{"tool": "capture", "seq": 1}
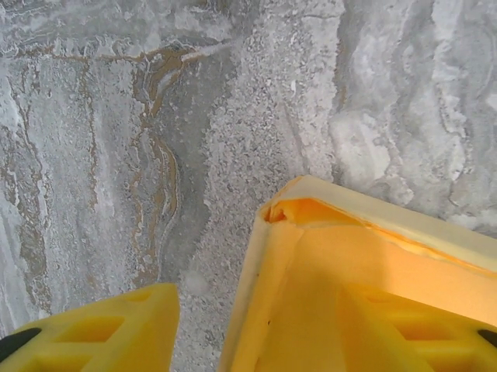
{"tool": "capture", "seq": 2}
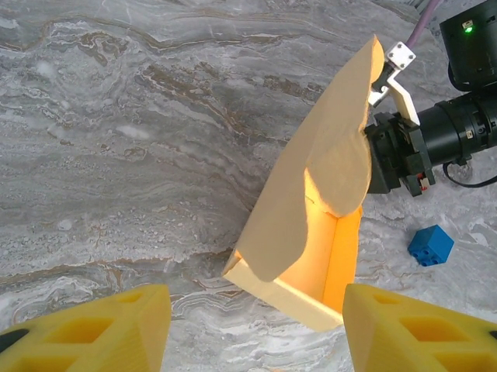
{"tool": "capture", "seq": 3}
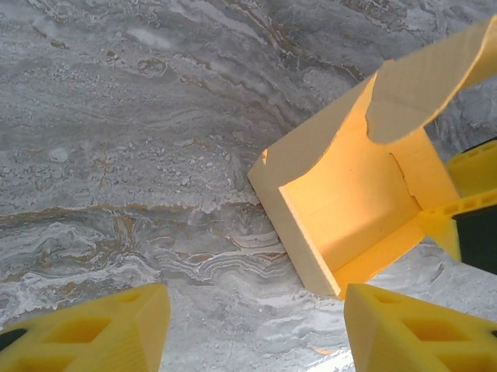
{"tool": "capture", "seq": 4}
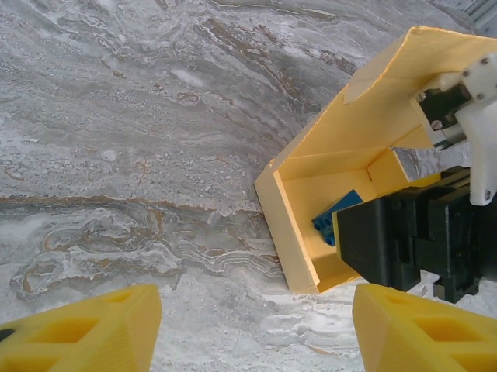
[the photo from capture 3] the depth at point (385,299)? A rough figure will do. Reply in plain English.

The depth is 8cm.

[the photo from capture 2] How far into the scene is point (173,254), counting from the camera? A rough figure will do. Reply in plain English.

29cm.

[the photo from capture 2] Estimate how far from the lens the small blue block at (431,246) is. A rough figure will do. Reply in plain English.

Its depth is about 37cm.

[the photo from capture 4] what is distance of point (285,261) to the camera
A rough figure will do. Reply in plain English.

Estimated at 25cm.

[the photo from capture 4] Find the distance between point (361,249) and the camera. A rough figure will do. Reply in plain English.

The camera is 20cm from point (361,249).

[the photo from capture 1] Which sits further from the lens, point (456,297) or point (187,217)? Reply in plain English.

It's point (187,217).

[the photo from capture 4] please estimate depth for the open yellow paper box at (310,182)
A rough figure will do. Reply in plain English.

31cm, roughly.

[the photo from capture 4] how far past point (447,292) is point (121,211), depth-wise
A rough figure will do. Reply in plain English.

By about 6cm.

